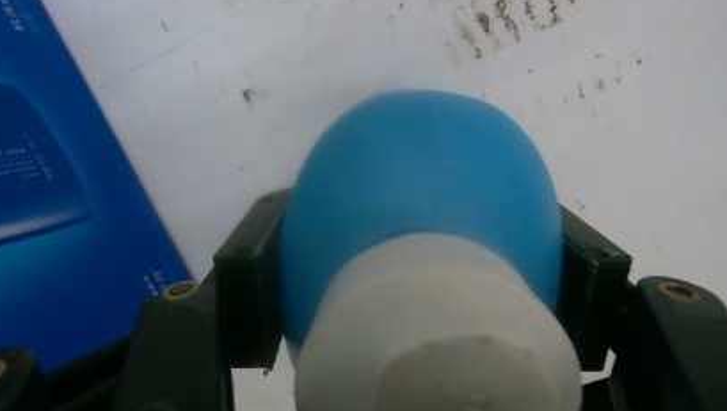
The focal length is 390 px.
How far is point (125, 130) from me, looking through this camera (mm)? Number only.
229
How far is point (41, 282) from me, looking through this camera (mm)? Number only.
158
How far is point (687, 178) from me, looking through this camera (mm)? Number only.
218
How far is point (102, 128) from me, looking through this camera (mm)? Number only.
220
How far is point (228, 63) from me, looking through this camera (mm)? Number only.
216
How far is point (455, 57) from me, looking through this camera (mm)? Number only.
209
